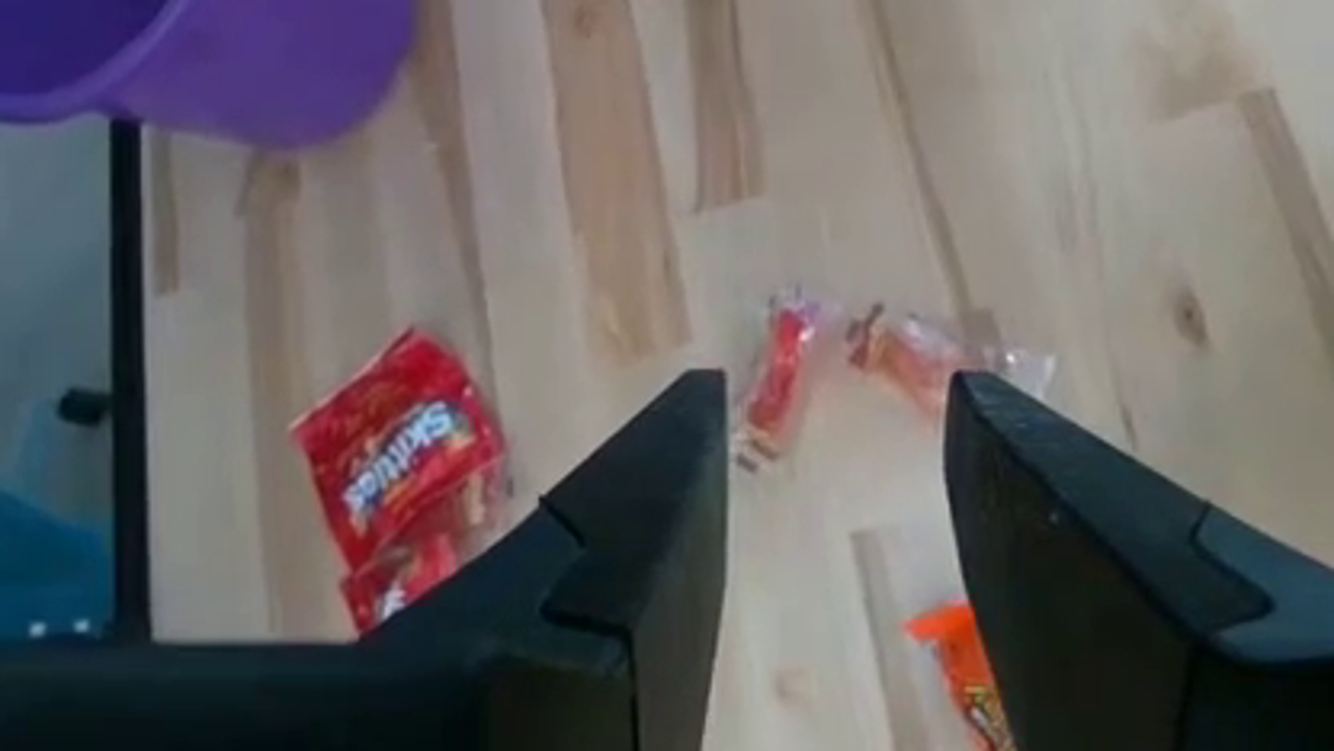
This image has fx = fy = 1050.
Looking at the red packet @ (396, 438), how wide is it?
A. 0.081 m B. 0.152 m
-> A
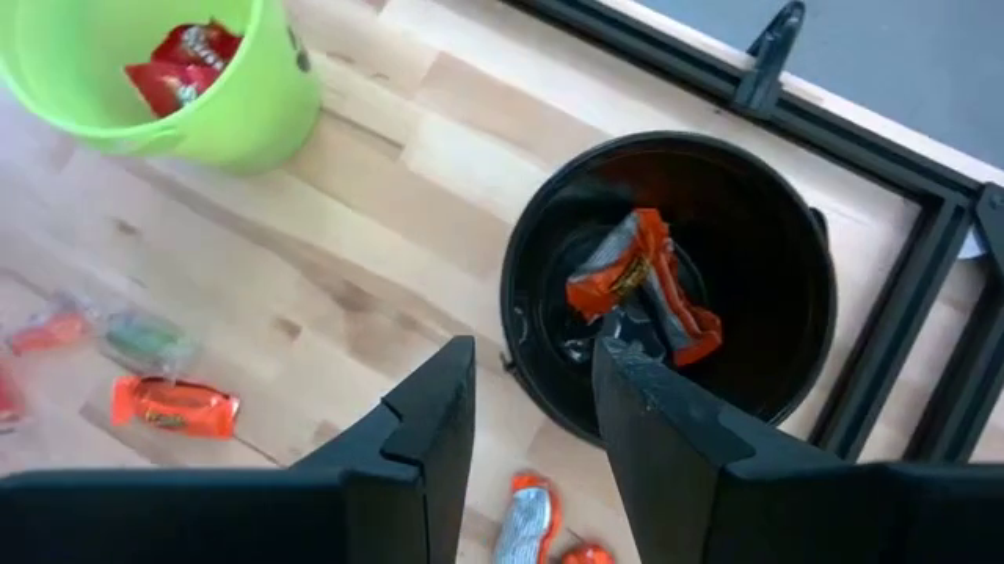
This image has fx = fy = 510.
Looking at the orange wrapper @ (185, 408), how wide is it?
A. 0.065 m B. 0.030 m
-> B
